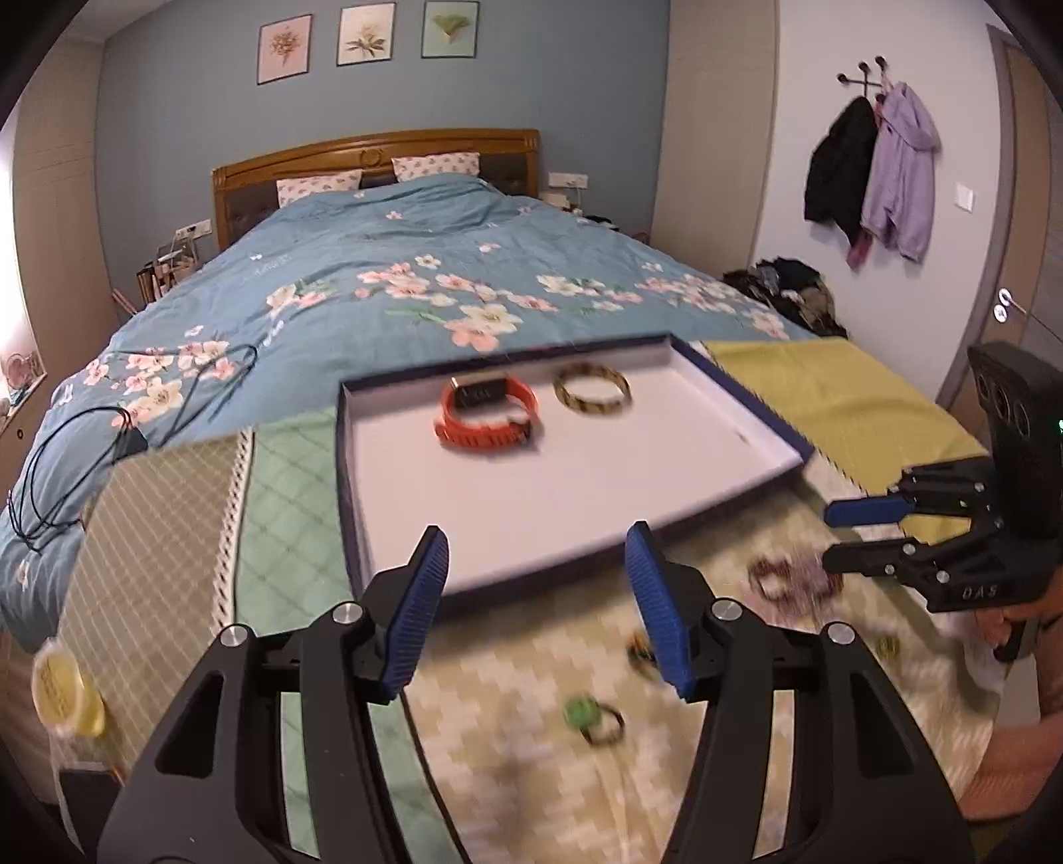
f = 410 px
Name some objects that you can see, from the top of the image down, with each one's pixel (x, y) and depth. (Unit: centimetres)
- pink patterned pillow: [467, 163], 170.9 cm
- pink patterned pillow: [289, 190], 147.1 cm
- floral blue blanket: [333, 288], 63.4 cm
- red wristband: [476, 391], 29.5 cm
- brown beaded bracelet: [578, 405], 30.9 cm
- white tray: [690, 440], 29.1 cm

